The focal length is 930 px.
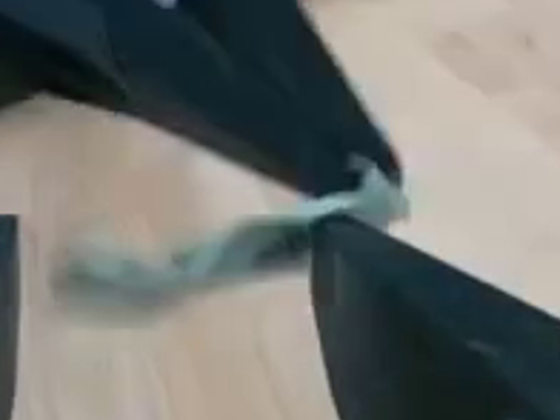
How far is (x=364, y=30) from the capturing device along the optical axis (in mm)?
462

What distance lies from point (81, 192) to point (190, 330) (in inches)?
4.60

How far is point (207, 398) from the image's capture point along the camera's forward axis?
0.947 ft

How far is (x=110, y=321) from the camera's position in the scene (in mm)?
329

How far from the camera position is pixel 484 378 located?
7.7 centimetres

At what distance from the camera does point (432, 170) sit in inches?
13.91

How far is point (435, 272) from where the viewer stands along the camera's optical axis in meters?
0.095

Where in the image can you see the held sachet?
(190,261)

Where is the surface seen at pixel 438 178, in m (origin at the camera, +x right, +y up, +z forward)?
(0.053, 0.012, 0.349)

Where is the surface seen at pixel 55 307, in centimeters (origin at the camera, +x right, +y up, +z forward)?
(-8.4, -3.7, 34.5)

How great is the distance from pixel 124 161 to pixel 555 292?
20.0cm

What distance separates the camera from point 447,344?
3.22 inches

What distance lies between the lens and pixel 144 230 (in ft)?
1.214

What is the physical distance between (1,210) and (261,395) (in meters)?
0.183
